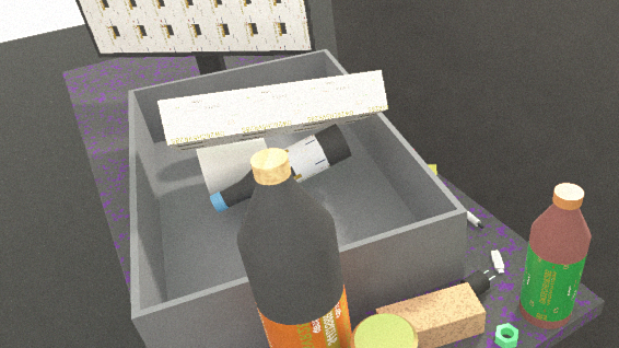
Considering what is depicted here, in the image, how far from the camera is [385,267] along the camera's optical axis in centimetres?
62.9

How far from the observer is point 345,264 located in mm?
606

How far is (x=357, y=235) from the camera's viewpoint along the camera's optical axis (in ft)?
2.573

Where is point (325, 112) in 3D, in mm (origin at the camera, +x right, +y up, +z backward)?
(23, 85, -712)

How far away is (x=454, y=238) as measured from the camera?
0.636 m

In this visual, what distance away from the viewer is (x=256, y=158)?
424 mm

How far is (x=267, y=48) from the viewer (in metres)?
1.153

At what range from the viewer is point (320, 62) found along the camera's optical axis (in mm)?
1108

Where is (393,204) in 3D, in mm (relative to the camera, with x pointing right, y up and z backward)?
(138, -50, -834)

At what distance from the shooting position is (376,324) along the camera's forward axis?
0.498 m

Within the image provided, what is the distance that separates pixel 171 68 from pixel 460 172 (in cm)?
83.0

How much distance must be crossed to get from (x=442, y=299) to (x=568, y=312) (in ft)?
0.506

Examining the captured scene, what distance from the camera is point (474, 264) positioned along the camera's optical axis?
27.60 inches

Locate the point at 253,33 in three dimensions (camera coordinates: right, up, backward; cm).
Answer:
(-11.7, 30.1, -114.0)
